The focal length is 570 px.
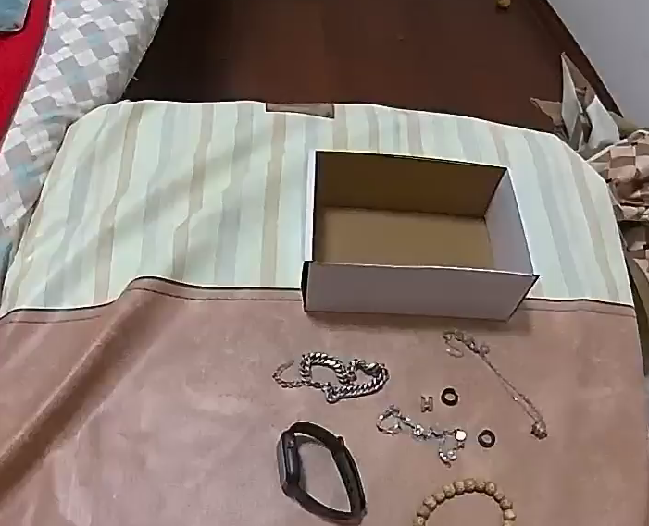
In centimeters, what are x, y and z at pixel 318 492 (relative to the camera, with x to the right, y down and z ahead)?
(-0.4, 16.5, 38.7)

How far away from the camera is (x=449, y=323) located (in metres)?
0.478

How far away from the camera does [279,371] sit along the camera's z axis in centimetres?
44.1

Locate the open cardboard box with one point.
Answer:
(417, 254)

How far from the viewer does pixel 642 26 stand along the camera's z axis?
1.190 metres

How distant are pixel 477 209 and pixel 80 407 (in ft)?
1.313

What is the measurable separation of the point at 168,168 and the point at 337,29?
118.9 cm

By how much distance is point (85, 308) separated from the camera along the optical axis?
1.510 feet

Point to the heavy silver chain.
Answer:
[333, 376]

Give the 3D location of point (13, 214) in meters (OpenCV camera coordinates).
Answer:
(-0.305, -0.061, 0.504)

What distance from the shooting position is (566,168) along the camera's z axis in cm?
59.7

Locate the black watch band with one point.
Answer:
(321, 469)

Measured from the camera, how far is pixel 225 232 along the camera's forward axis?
1.656ft

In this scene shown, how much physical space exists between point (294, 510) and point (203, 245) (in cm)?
23.9

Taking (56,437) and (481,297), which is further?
(481,297)

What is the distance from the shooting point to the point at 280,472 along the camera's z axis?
392mm

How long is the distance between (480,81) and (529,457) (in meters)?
1.275

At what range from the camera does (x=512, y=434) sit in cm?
42.2

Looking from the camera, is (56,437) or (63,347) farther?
(63,347)

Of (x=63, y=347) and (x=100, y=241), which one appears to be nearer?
(x=63, y=347)
